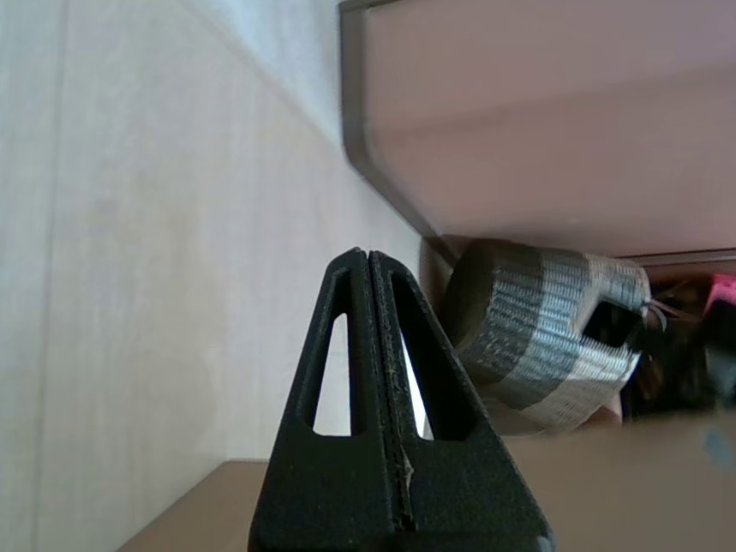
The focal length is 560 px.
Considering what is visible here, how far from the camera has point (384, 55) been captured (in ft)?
2.108

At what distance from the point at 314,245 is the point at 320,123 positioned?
13.3cm

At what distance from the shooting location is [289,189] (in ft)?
1.659

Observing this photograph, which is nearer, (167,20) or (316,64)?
(167,20)

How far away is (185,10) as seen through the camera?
1.191 ft

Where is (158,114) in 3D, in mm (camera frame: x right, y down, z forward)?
(-135, -104, 351)

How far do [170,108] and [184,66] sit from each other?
1.31 inches

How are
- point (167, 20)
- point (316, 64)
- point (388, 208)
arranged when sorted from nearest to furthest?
point (167, 20) → point (316, 64) → point (388, 208)

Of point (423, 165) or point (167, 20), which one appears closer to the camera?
point (167, 20)

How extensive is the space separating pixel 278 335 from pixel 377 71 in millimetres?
342

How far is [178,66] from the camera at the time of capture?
1.191 feet

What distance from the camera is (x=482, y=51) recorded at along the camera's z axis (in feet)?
1.952

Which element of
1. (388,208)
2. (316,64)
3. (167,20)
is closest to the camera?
(167,20)

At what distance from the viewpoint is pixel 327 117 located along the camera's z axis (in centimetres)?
60.7

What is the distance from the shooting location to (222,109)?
15.95 inches

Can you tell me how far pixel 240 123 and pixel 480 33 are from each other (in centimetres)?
30.0

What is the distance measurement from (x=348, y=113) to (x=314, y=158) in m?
0.108

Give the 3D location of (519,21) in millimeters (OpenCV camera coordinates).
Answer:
(149, -253, 575)

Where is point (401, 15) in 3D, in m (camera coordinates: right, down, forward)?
(0.035, -0.288, 0.631)

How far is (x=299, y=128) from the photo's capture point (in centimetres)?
53.5

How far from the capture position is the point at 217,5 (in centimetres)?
40.1

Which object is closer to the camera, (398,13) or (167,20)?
(167,20)

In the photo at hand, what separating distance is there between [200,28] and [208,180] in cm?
10.4
